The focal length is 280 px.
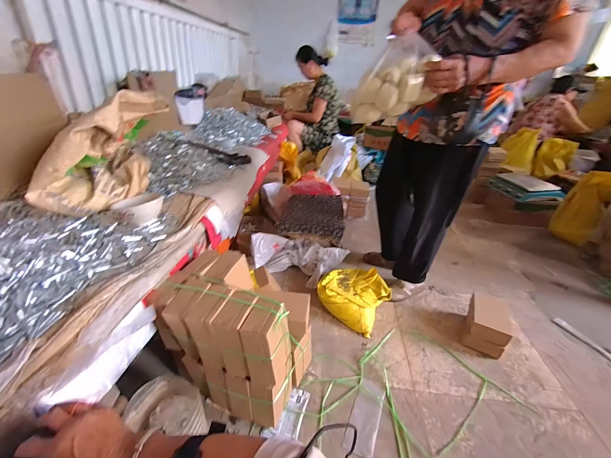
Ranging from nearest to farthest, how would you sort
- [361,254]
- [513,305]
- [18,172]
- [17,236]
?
[17,236] → [18,172] → [513,305] → [361,254]

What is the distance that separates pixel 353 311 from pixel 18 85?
138.9cm

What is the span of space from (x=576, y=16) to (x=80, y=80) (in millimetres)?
1720

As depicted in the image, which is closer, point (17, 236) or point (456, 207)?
point (17, 236)

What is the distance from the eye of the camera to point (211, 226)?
1.01 metres

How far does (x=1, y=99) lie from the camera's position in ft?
2.87

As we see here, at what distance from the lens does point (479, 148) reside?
86.1 cm

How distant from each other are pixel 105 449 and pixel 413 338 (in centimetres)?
100.5

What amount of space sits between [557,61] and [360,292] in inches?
36.08

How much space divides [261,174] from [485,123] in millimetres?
1177

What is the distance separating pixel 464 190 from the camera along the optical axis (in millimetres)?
964

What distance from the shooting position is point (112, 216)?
90.5cm

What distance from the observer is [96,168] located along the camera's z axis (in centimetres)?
92.6

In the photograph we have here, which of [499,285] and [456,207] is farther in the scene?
[499,285]

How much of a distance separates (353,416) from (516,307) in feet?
2.90

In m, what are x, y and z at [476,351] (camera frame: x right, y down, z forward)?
(0.641, 0.457, 1.060)

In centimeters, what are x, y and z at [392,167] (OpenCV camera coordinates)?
(36.0, -25.7, 115.9)

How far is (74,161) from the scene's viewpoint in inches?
31.32

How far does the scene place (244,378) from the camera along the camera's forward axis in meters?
0.73

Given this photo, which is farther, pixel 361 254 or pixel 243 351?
pixel 361 254

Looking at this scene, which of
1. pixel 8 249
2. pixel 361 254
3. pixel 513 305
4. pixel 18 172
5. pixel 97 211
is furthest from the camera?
pixel 361 254

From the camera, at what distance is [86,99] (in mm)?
1251

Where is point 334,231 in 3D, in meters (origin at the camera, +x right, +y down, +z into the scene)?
(0.128, 0.010, 1.260)
